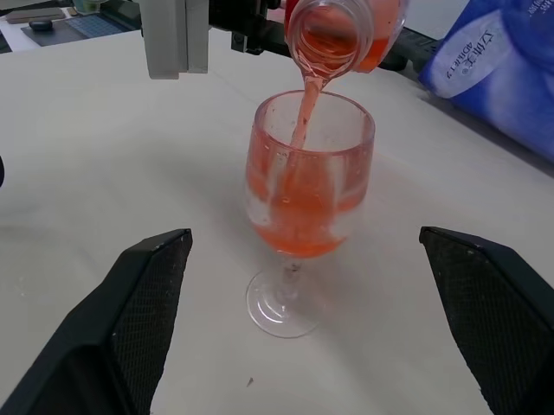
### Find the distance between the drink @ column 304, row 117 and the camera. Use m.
0.186

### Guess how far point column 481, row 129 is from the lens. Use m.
0.491

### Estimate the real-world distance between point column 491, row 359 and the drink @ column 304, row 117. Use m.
0.144

